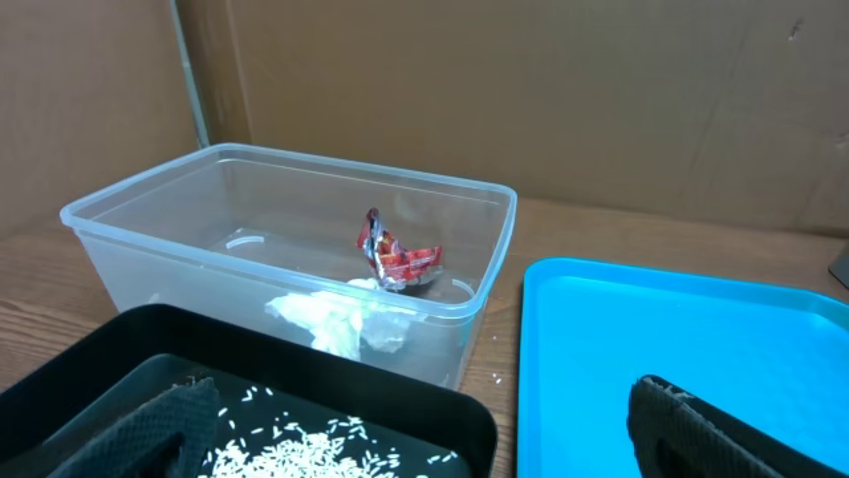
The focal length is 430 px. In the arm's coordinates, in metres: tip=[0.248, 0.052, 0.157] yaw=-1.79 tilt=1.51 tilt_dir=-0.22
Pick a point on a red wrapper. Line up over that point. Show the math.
Red wrapper: pixel (405, 267)
Where the gripper would land: below the image
Gap right in the image ≈ -0.010 m
Gap up in the image ≈ 0.224 m
Image right, in the arm's axes = (cos(yaw), sin(yaw)) = (cos(-1.79), sin(-1.79)) = (-0.217, -0.976)
Image up, in the arm's axes = (-sin(yaw), cos(yaw)) = (0.976, -0.217)
Move = gap right × image right + gap up × image up = -0.010 × (-0.217, -0.976) + 0.224 × (0.976, -0.217) = (0.221, -0.039) m
Target = tip + move = (0.248, 0.052) + (0.221, -0.039) = (0.469, 0.013) m
Length of the move = √(0.221² + (-0.039)²) = 0.224 m
Lined up already (within 0.02 m)? 0.224 ≥ 0.02, so no
